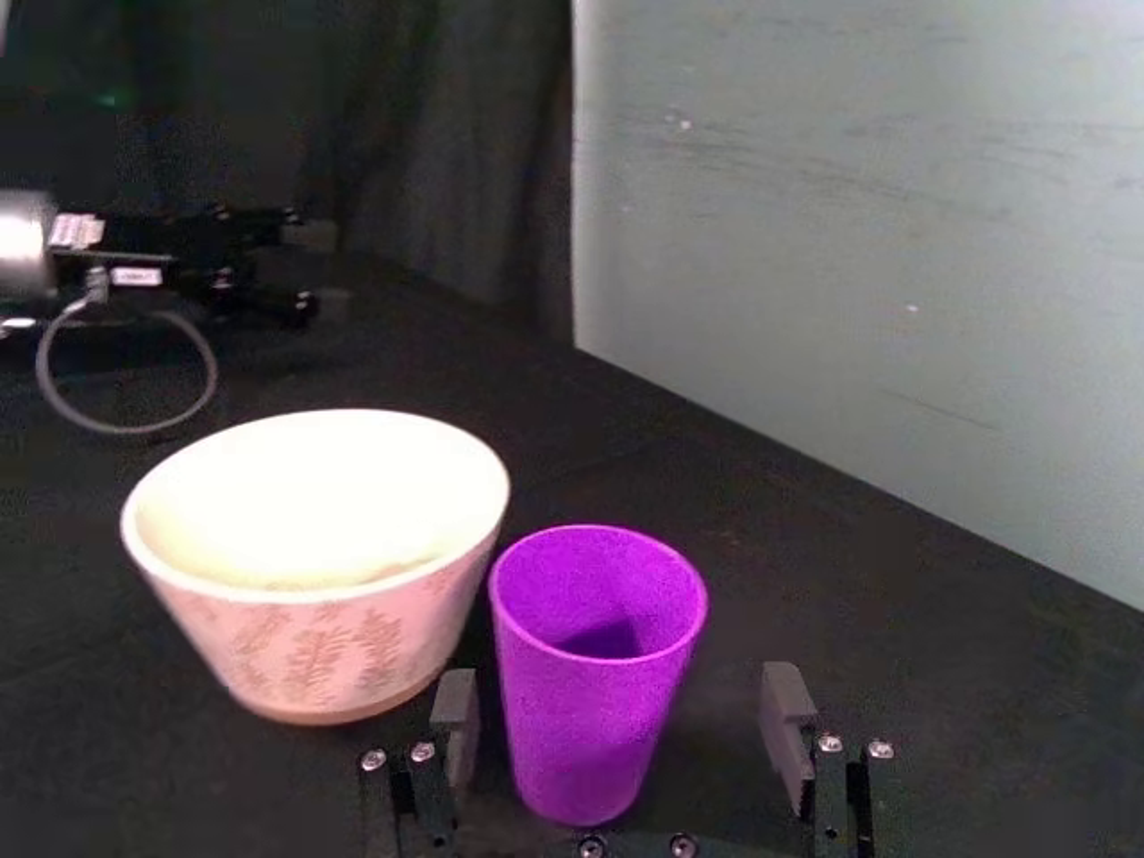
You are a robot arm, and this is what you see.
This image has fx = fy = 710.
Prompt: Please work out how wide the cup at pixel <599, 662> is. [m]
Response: 0.055

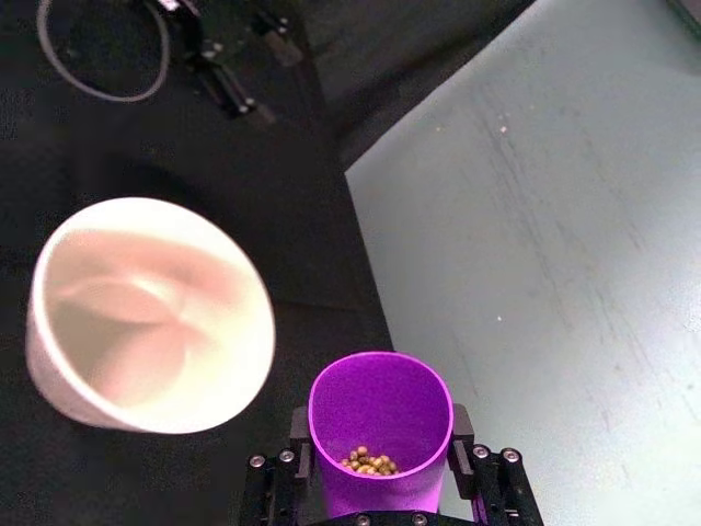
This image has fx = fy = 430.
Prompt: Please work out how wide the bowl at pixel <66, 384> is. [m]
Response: 0.132

